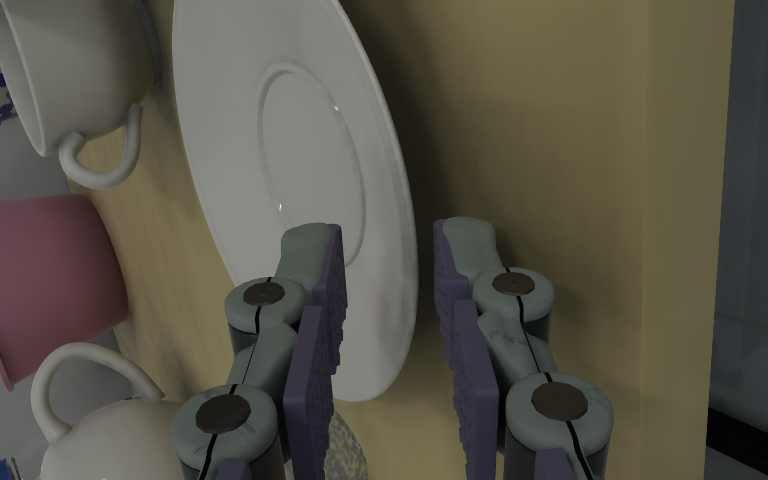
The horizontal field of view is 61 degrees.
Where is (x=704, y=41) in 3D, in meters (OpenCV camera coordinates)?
(0.058, -0.036, 0.118)

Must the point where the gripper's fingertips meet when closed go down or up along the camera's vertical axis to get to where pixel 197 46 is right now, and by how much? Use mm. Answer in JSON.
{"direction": "up", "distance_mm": 82}

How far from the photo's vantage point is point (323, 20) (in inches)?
6.20

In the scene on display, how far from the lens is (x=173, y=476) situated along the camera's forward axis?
0.436 m

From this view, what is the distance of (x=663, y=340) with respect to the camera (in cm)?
13.4

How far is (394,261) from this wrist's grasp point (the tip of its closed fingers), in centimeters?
2.9

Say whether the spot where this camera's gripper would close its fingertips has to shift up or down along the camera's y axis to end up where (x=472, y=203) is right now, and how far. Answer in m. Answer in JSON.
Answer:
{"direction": "up", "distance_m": 0.023}

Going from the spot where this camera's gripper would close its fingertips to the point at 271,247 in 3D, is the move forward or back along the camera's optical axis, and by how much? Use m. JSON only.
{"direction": "forward", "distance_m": 0.108}

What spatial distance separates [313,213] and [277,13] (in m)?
0.065

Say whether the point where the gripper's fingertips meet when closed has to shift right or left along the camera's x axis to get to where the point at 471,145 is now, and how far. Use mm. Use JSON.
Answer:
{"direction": "right", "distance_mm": 19}

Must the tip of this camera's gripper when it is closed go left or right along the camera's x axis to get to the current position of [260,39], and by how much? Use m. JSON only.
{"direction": "left", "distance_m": 0.040}

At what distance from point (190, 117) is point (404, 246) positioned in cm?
13.6

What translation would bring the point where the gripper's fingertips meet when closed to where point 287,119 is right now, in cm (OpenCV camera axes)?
(-3.3, -5.3, 7.4)

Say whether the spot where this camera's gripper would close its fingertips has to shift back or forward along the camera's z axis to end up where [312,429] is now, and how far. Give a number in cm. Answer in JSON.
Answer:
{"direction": "back", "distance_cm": 3.7}

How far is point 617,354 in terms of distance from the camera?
0.447ft

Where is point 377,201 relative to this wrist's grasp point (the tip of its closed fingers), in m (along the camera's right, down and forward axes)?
(-0.003, -0.024, 0.035)

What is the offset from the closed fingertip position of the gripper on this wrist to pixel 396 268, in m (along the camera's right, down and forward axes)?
(0.002, -0.007, 0.027)

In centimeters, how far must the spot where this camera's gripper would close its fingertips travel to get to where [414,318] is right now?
2.1

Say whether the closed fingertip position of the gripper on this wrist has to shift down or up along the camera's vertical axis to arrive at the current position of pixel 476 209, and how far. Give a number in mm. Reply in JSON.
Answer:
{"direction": "up", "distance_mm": 21}
